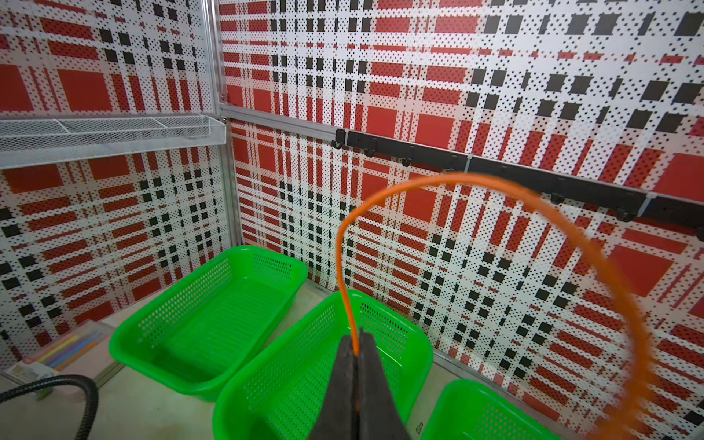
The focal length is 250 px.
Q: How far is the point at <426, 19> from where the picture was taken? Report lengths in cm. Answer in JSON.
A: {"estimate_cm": 43.1}
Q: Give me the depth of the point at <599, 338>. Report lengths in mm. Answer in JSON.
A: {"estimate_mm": 460}
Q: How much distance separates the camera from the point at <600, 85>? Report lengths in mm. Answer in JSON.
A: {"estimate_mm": 351}
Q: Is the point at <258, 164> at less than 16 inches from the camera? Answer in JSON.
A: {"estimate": false}
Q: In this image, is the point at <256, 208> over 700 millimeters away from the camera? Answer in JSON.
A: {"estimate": true}
